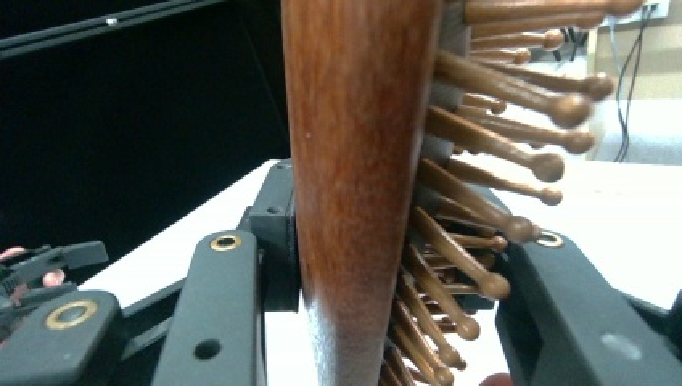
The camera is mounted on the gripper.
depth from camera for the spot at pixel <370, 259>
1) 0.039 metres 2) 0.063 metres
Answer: 2)
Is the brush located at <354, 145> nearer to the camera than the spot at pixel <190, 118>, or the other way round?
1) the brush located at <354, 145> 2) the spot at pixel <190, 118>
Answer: 1)
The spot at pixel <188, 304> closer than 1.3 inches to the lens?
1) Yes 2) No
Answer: 2)
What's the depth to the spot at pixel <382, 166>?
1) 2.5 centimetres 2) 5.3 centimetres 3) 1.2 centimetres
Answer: 2)
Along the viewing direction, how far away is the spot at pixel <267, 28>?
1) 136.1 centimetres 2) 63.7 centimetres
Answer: 1)
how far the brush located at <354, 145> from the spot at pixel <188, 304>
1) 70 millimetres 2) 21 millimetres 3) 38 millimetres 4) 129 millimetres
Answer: 3)
